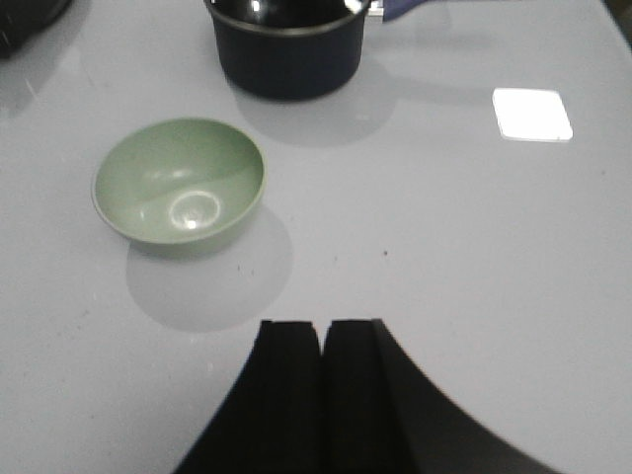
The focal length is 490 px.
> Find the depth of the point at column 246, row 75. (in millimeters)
512 mm
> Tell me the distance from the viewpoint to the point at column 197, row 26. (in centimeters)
60.8 cm
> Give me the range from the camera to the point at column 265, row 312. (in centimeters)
38.0 cm
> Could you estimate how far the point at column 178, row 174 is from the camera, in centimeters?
46.3 cm
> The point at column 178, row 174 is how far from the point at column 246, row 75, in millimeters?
132 mm
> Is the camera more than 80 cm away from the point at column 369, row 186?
no
